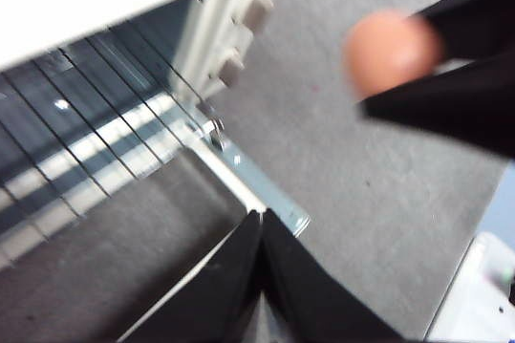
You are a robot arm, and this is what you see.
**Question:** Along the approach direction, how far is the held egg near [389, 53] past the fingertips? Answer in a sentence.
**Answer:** The approach depth from the fingertips to the held egg near [389, 53] is about 0.076 m.

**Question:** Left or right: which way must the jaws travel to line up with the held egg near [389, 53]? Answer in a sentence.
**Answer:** From the hand's current position, the held egg near [389, 53] is to the right.

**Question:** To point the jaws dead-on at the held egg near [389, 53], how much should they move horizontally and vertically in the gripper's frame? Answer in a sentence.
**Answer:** The sideways and vertical offset from the gripper's axis to the held egg near [389, 53] is 0.053 m right and 0.031 m up.

